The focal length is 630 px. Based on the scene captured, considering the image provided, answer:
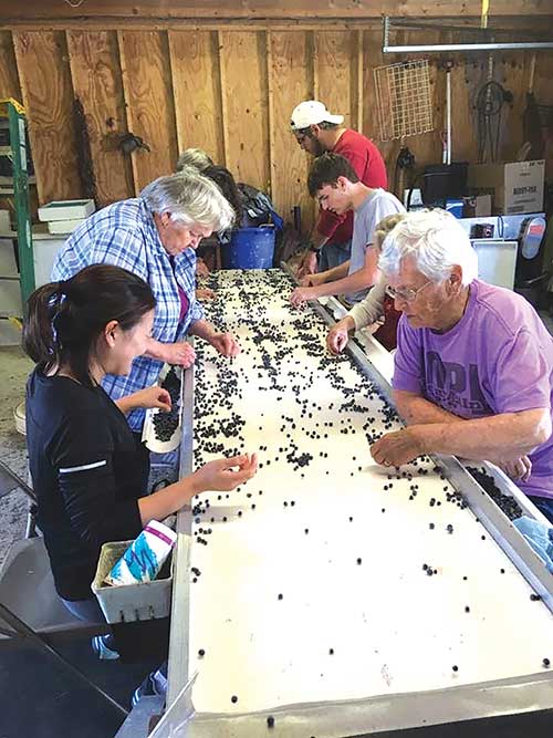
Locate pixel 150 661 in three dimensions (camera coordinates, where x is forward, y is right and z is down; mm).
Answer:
(1378, -277, 643)

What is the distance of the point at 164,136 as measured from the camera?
17.4 ft

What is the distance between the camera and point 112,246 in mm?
2123

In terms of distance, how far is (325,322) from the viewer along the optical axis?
9.46 feet

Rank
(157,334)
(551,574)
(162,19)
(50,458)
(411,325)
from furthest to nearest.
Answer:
1. (162,19)
2. (157,334)
3. (411,325)
4. (50,458)
5. (551,574)

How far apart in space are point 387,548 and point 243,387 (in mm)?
1027

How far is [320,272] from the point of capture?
388cm

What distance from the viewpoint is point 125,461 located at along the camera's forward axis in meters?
1.58

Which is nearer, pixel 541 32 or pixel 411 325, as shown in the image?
pixel 411 325

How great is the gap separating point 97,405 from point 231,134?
4508 mm

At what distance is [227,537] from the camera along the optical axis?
132 cm

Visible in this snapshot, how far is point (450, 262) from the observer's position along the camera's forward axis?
5.20 ft

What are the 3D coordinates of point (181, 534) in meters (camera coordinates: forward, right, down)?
(1.33, -0.20, 0.35)

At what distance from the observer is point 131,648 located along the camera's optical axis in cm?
129

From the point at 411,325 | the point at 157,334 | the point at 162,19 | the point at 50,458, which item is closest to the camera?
the point at 50,458

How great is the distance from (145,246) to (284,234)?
3.42 m

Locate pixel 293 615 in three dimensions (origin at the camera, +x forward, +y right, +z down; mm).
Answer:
(1082, 30, 427)

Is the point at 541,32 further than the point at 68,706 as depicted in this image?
Yes

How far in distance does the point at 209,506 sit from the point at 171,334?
46.2 inches

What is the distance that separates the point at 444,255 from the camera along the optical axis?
158 centimetres

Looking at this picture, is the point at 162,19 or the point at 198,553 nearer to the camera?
the point at 198,553

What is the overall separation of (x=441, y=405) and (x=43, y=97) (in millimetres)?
4644

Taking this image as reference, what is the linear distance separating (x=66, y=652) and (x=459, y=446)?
146 centimetres
